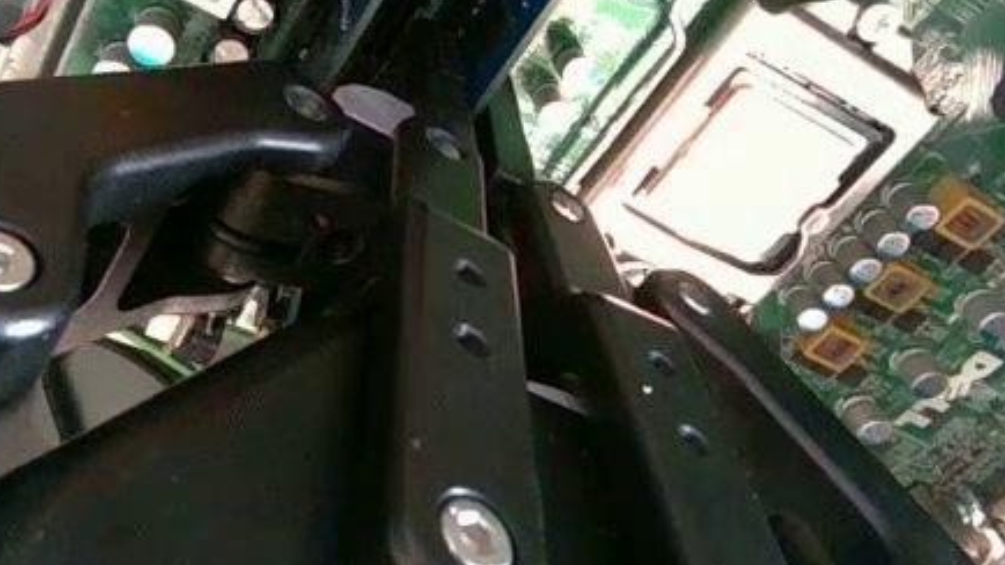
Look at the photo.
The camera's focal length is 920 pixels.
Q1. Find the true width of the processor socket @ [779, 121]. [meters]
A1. About 0.055 m, judging by the image.

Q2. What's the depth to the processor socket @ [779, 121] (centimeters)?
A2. Depth: 16.4 cm.

